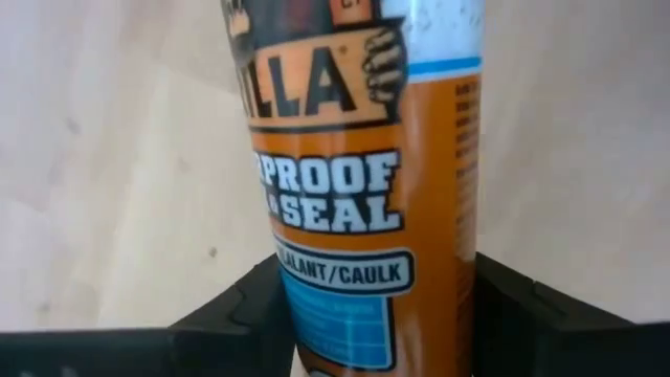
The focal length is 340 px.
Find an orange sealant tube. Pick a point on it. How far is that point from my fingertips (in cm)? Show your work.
Where the fingertips would meet: at (369, 250), depth ≈ 11.0 cm
Orange sealant tube: at (359, 68), depth ≈ 5.3 cm
Forward = object depth - fingertip depth = 5.3 - 11.0 = -5.7 cm
Right of the fingertips ≈ -0.7 cm
Down from the fingertips ≈ -3.8 cm
Straight-line distance = sqrt(forward^2 + right^2 + down^2) = sqrt((-5.7)^2 + (-0.7)^2 + (-3.8)^2) = 6.9 cm
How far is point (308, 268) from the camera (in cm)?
6.8
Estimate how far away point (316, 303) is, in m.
0.069
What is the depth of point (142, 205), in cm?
18.7
